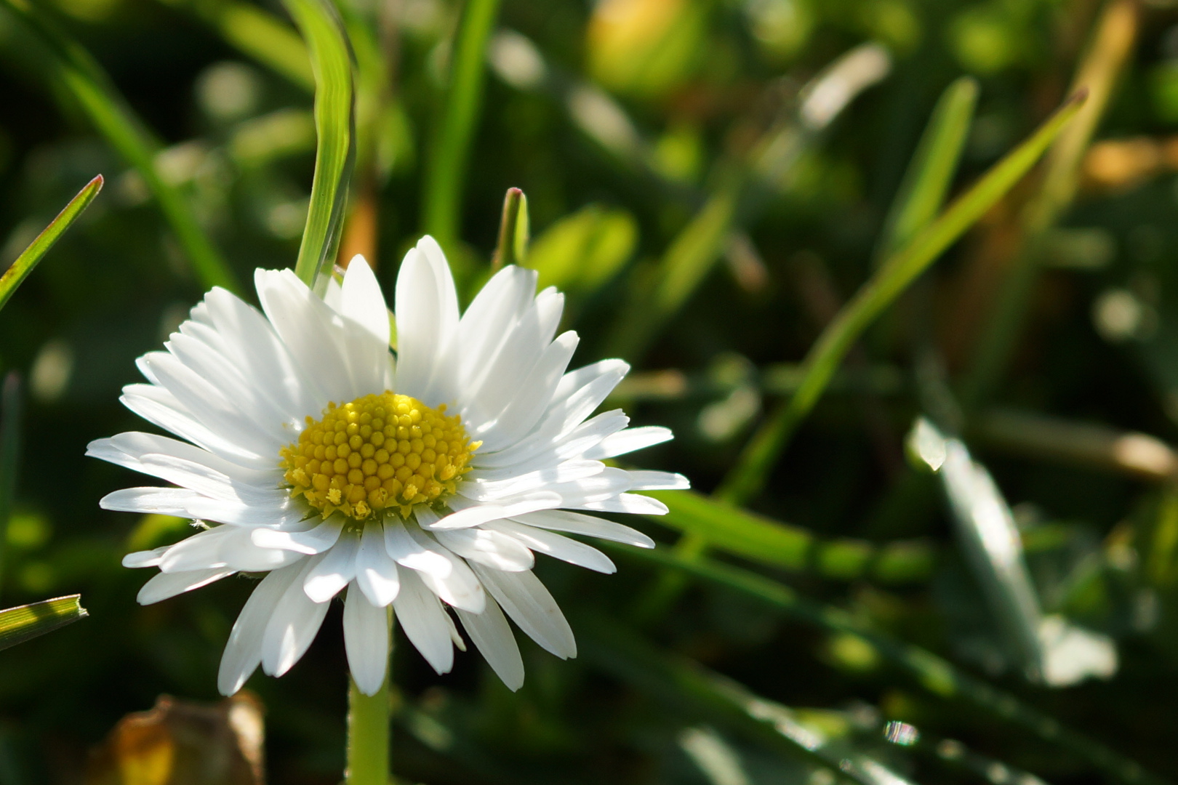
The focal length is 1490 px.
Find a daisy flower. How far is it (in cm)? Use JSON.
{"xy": [379, 463], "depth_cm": 5.9}
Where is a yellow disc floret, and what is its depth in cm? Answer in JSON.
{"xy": [377, 457], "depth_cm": 5.9}
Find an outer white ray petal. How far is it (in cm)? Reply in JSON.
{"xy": [585, 526], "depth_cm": 5.4}
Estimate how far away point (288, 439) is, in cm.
6.1
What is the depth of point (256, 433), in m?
0.060
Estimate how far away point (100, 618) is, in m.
0.074
